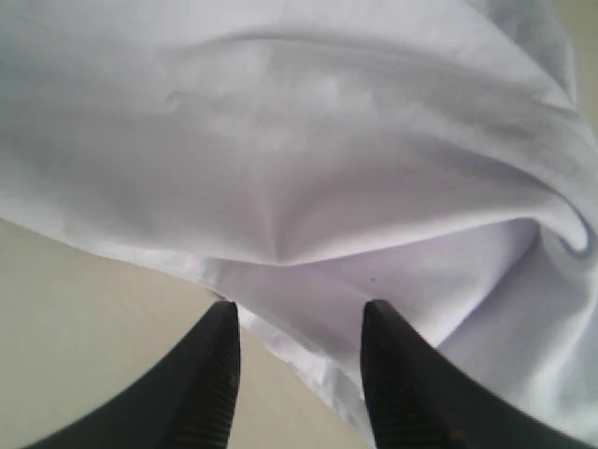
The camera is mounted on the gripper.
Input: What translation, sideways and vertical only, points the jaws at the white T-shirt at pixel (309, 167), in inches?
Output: right: 0.2, up: 0.8
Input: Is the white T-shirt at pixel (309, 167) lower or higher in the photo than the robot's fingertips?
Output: higher
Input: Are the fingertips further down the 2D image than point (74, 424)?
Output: no
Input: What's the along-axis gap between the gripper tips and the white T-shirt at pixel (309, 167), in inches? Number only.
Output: 3.4
